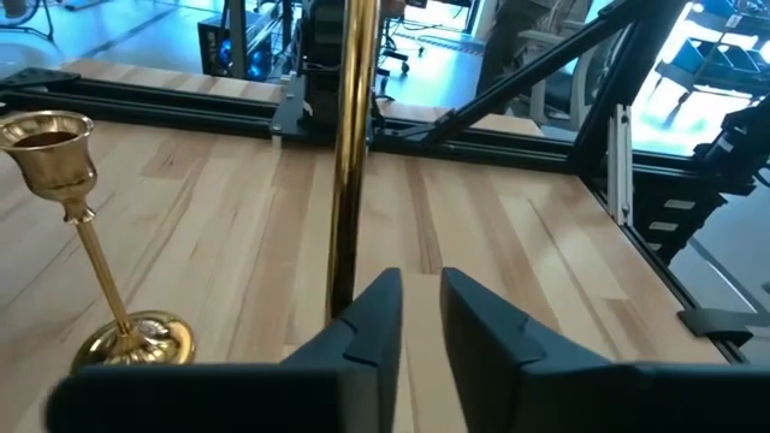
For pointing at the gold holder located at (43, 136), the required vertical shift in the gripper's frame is up.
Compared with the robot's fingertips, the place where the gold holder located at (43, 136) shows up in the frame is higher.
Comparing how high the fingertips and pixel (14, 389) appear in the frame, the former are higher.
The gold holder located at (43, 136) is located 173 mm from the end effector's fingertips.
